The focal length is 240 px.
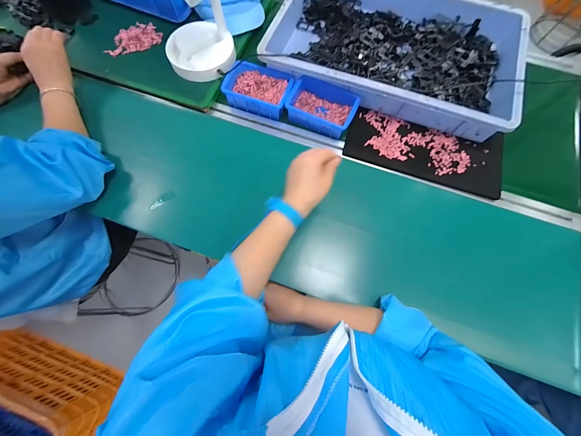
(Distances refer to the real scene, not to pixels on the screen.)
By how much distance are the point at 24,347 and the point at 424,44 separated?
64.80 inches

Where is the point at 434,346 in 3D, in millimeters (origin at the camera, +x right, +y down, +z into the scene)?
(207, 184, 350)

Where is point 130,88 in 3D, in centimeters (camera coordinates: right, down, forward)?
(-38.6, -31.3, 58.9)

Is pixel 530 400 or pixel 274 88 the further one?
pixel 530 400

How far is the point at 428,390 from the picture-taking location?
0.243m

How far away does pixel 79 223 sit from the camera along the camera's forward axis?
1.866ft

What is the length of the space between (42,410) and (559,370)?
46.36 inches

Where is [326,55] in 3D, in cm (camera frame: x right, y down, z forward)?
(8.9, -40.6, 60.9)

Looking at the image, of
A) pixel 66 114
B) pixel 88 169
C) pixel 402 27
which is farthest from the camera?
pixel 402 27

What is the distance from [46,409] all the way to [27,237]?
531 mm

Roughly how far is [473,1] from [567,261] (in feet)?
2.073

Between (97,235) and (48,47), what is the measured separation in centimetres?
40.6

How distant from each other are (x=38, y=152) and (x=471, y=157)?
0.837 metres

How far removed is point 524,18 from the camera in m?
0.572

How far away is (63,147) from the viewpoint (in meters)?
0.433

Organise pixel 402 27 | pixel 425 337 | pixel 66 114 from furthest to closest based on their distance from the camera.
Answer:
pixel 402 27 → pixel 66 114 → pixel 425 337

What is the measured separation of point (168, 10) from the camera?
1.986ft

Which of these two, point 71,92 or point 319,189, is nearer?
point 319,189

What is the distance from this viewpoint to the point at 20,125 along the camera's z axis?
58.3cm

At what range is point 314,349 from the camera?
0.935 ft

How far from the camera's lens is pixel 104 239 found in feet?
1.992

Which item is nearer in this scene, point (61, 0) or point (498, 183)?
point (498, 183)

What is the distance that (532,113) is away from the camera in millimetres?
688
